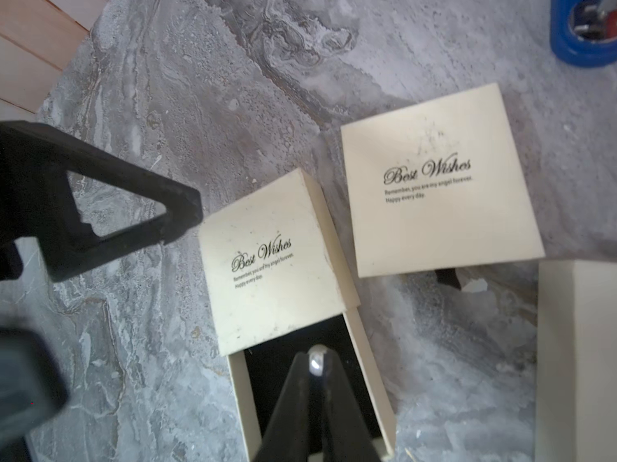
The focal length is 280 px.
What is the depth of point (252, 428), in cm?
15.2
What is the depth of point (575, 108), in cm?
15.0
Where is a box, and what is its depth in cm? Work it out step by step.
Position in the image: (437, 187)
Edge pixels: (408, 107), (452, 266)
Span in the image = √((452 - 408)² + (266 - 107)²) = 165 px
Real span ≈ 7.8 cm
Distance = focal length × real span / span in the image = 280 × 7.8 / 165 = 13.2 cm
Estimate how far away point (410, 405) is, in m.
0.150
